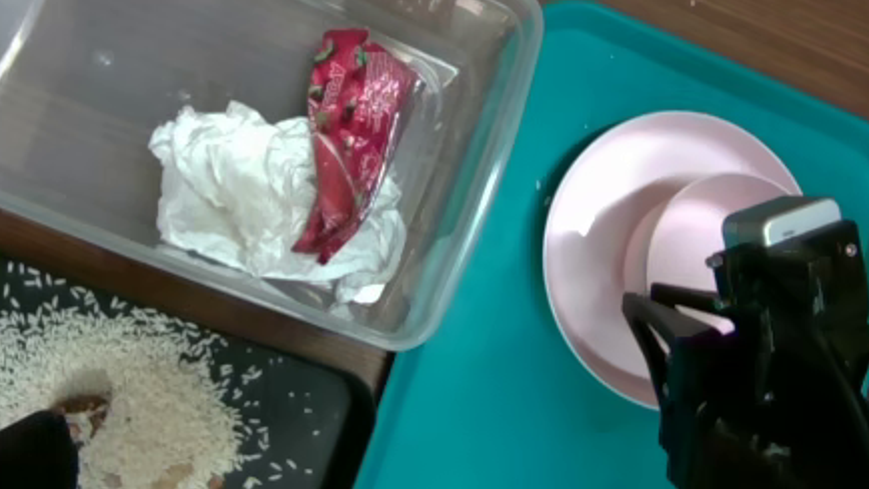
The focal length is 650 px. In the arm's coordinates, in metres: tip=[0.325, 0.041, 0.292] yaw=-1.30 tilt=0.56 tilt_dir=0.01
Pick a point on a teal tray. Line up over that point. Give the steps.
Teal tray: at (513, 485)
Going straight down, the gripper lands at: (311, 325)
Error right in the image ≈ 0.128 m
Error up in the image ≈ -0.103 m
Image right, in the arm's axes = (cos(yaw), sin(yaw)) = (cos(-1.30), sin(-1.30)) = (0.267, -0.964)
Image up, in the arm's axes = (-sin(yaw), cos(yaw)) = (0.964, 0.267)
Move = error right · image right + error up · image up = 0.128 · (0.267, -0.964) + (-0.103) · (0.964, 0.267) = (-0.065, -0.151) m
New position = tip + move = (0.325, 0.041) + (-0.065, -0.151) = (0.260, -0.110) m
Length of the move = √((-0.065)² + (-0.151)²) = 0.164 m
Lined up before the move (within 0.02 m)? 0.164 ≥ 0.02, so no
